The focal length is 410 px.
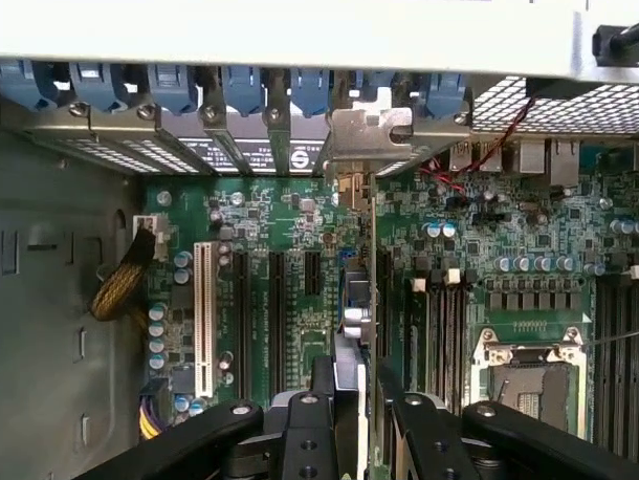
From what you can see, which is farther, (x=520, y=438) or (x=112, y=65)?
(x=112, y=65)

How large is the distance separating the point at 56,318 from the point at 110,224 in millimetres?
61

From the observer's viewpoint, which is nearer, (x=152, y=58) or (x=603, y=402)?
(x=152, y=58)

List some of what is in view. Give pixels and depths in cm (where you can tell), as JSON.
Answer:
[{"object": "open computer case", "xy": [49, 302], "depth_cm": 15.5}, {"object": "gpu", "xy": [366, 302]}, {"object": "green motherboard", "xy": [531, 249], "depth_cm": 25.3}]

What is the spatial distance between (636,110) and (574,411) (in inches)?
7.34

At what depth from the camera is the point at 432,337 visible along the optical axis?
24.6cm

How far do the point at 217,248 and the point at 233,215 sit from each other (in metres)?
0.021

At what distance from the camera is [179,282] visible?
23.0cm

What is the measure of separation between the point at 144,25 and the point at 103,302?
0.120 m

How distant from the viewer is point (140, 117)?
0.128m

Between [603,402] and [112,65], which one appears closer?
[112,65]

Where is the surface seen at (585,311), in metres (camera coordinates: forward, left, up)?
(0.257, -0.168, -0.045)

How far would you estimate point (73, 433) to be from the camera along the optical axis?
0.562ft

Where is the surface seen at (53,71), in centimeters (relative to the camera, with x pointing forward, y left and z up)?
(11.9, 7.7, 4.9)

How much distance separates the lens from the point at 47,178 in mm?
153

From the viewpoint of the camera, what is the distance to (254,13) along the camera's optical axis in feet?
0.291

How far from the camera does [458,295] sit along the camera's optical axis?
9.65 inches

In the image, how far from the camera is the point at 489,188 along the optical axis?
0.249 meters
